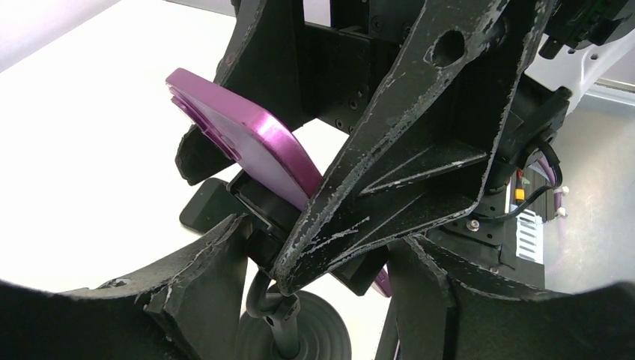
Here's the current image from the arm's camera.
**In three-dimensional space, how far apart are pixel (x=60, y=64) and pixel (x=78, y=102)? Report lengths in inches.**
4.7

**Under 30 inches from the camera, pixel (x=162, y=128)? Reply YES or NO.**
YES

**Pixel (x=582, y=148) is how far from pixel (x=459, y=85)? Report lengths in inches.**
19.0

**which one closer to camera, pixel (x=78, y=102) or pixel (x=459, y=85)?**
pixel (x=459, y=85)

